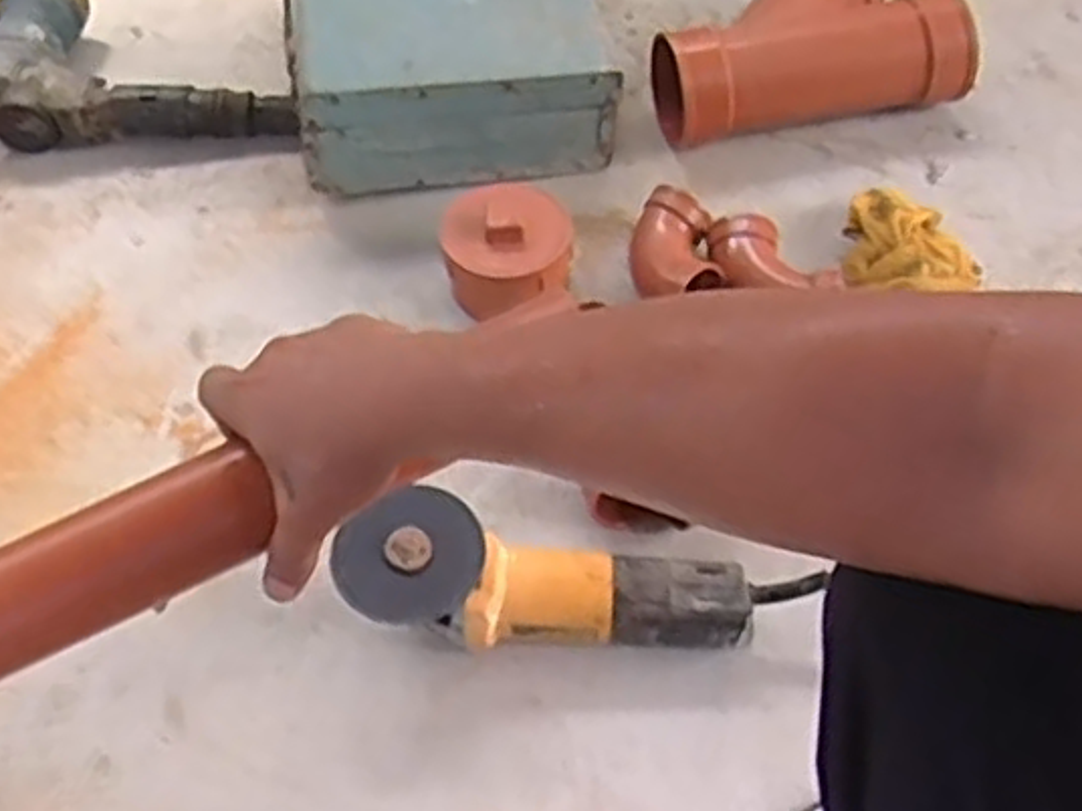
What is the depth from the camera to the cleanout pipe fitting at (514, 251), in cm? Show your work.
Edge pixels: (506, 183), (506, 314)
Physical size across the line of sight ≈ 11.5 cm
Size in pixels = 314 - 183 = 131 px
Focal length ≈ 1140 px
Depth = focal length · physical size / size in pixels = 1140 · 11.5 / 131 = 100.1 cm
